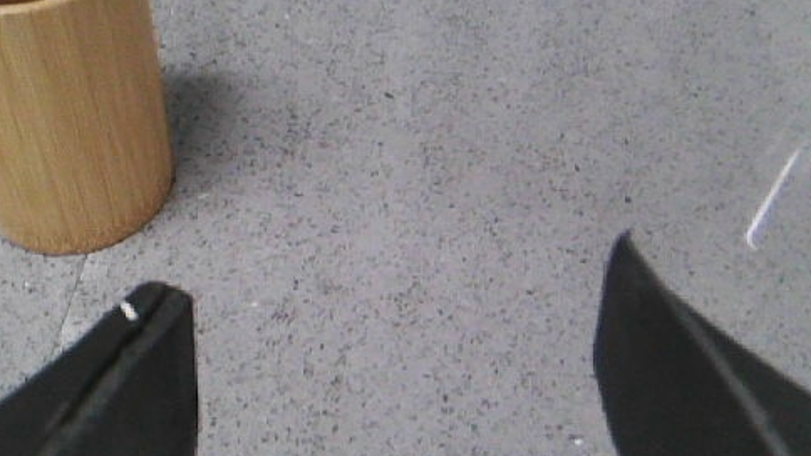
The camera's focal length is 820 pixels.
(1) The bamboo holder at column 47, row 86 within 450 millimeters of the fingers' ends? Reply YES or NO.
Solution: YES
